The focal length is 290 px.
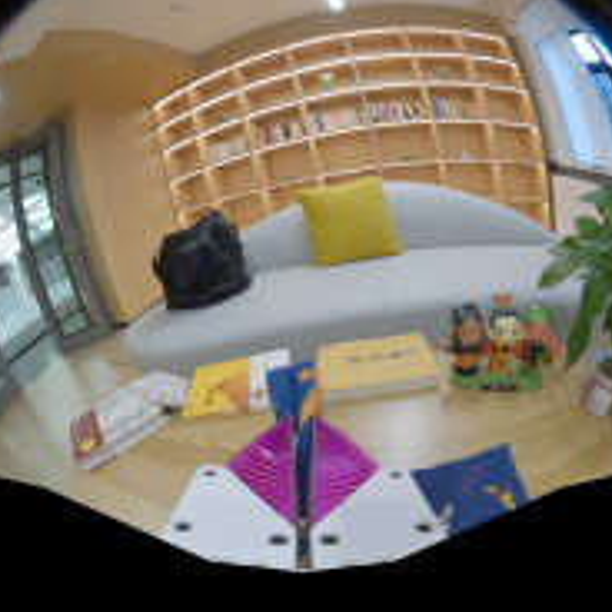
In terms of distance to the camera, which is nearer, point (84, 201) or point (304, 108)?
point (84, 201)

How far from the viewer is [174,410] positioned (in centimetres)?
48.9

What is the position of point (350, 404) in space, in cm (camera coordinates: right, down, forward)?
(7.1, 15.4, 43.6)

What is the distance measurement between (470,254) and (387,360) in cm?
90.0

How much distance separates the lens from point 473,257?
1.050m

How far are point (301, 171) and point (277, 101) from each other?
30.41 inches

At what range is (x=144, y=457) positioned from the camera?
38.1 cm

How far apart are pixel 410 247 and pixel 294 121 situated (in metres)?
1.943

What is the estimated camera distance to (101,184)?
1.868 m

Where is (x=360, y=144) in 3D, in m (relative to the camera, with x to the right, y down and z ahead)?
(0.512, -1.498, 2.374)

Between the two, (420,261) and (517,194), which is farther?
(517,194)

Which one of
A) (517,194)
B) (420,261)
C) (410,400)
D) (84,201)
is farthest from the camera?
(517,194)

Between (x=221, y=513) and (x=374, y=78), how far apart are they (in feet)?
9.673

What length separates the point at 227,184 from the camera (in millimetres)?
2750

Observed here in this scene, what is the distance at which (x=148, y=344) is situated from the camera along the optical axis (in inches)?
37.07

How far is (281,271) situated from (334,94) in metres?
1.852

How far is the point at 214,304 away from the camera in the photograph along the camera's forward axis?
1.111 m

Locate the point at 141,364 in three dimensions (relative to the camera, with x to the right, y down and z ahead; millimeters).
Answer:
(-615, 216, 948)

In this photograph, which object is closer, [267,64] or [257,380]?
[257,380]

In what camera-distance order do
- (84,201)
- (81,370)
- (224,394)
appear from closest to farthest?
1. (224,394)
2. (81,370)
3. (84,201)

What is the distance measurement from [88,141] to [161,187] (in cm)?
100.4

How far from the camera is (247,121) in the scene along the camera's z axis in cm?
226.8

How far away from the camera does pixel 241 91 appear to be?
2090 millimetres
